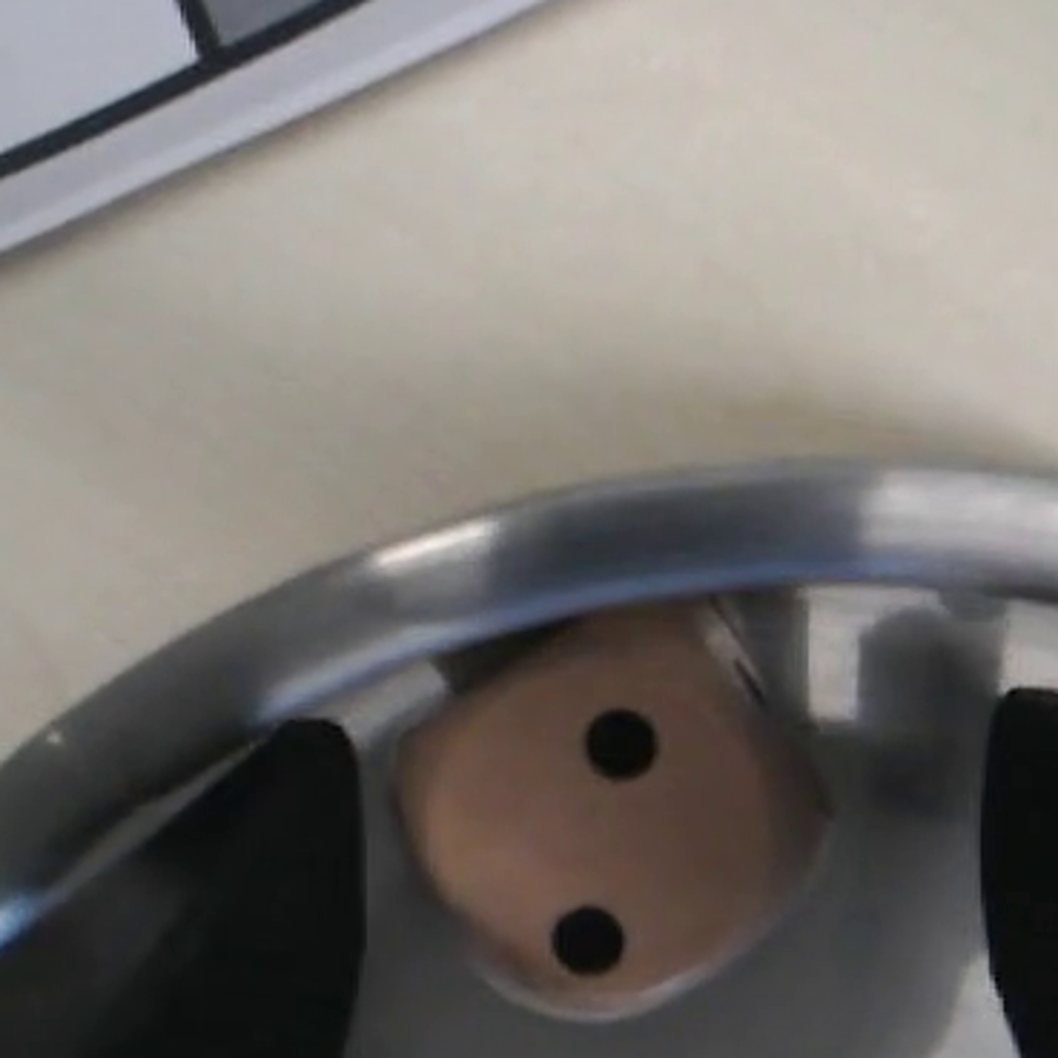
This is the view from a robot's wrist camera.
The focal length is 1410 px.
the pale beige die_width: 2.9 cm
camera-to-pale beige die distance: 10.9 cm
